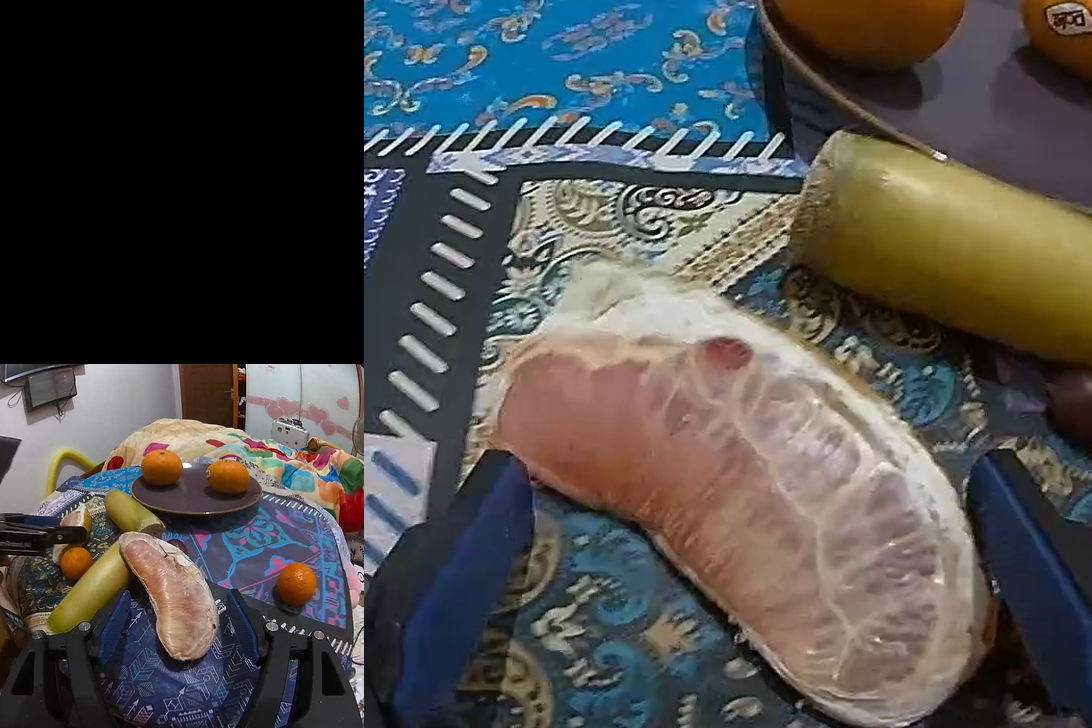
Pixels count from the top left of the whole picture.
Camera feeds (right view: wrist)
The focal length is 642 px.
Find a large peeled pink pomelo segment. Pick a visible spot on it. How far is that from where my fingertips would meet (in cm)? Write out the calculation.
Where the fingertips would meet: at (748, 455), depth: about 13.1 cm
Large peeled pink pomelo segment: at (758, 524), depth: about 10.9 cm
Forward = object depth - fingertip depth = 10.9 - 13.1 = -2.2 cm
Right of the fingertips: about 0.2 cm
Down from the fingertips: about 0.7 cm
Distance = sqrt(forward^2 + right^2 + down^2) = sqrt((-2.2)^2 + 0.2^2 + 0.7^2) = 2.3 cm
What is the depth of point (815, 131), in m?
0.195
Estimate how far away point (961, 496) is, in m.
0.129
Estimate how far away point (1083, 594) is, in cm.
6.9
